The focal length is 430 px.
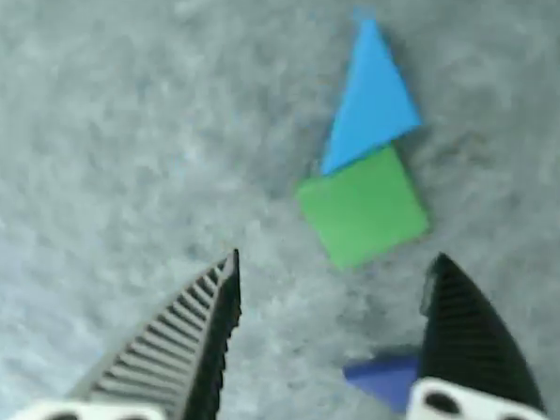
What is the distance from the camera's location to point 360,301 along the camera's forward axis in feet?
0.518

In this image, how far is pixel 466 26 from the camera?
122 mm

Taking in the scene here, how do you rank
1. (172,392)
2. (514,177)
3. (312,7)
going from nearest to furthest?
(172,392), (312,7), (514,177)

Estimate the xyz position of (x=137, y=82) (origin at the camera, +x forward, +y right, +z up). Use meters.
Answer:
(0.126, -0.042, 0.038)

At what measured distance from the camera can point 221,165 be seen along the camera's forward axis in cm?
13.6

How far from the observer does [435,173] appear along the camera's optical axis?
13.9 cm

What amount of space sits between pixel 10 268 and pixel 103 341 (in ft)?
0.141

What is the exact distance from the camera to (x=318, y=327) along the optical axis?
0.163m

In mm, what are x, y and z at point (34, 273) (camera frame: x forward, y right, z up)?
(152, -88, -23)

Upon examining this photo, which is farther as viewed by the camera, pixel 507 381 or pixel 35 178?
pixel 35 178

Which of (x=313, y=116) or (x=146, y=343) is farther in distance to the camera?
(x=313, y=116)

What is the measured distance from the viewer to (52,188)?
139mm

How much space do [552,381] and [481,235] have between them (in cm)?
8.3

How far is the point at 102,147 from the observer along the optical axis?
133mm

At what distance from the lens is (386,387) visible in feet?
0.539

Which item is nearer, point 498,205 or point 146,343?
point 146,343

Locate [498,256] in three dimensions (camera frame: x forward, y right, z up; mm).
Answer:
(152, 77, -17)

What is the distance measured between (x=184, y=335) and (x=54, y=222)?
0.080m

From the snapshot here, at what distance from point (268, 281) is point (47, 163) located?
8.3 centimetres

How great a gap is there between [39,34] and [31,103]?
0.067 feet

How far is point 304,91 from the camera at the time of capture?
128mm

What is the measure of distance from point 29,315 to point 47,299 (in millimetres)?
11

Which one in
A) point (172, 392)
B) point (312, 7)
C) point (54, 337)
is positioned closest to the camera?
point (172, 392)
